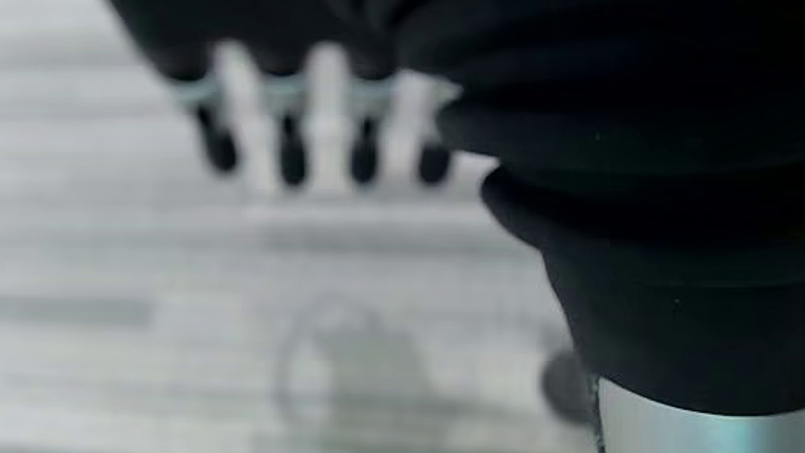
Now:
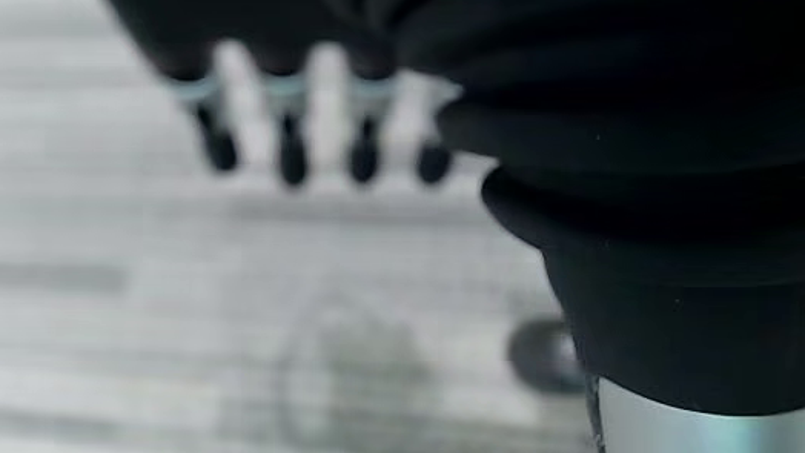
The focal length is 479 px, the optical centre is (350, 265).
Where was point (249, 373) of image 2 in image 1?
[279, 408]
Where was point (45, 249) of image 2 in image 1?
[68, 283]
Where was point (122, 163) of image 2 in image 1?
[142, 194]
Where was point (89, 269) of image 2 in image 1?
[114, 303]
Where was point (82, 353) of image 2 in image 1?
[109, 390]
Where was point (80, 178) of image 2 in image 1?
[101, 211]
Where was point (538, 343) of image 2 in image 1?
[573, 376]
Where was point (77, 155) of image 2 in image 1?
[97, 187]
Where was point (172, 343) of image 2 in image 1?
[200, 377]
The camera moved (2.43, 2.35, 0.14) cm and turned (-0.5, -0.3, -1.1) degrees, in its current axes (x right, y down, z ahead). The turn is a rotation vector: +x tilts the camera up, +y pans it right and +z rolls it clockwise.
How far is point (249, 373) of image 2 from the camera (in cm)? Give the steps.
Match in image 1: (279, 408)
Lens distortion: small
Corrected for the turn = (279, 408) rotated by (0.5, 0.3, 1.1) degrees = (279, 402)
Parallax in x = 279 - 249 = 30 px
Pixels from centre = 279 - 350 = -71 px
Depth = (focal length × move right - pixels from centre × move ahead) / parallax = (479 × 2.43 - (-71) × 0.14) / 30 = (1163.97 - (-9.94)) / 30 = 1173.91 / 30 = 39.1 cm
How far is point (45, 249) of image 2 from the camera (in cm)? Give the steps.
Match in image 1: (68, 283)
Lens distortion: small
Corrected for the turn = (68, 283) rotated by (0.5, 0.3, 1.1) degrees = (71, 273)
Parallax in x = 71 - 45 = 26 px
Pixels from centre = 71 - 350 = -279 px
Depth = (focal length × move right - pixels from centre × move ahead) / parallax = (479 × 2.43 - (-279) × 0.14) / 26 = (1163.97 - (-39.06)) / 26 = 1203.03 / 26 = 46.3 cm
